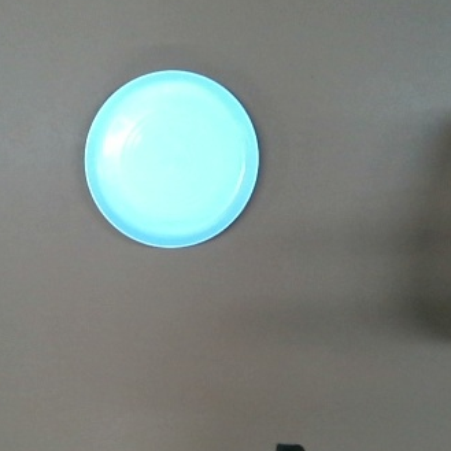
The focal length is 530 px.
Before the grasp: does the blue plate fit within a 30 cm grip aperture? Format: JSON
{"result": true}
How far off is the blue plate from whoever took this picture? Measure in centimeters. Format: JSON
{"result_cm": 57.4}
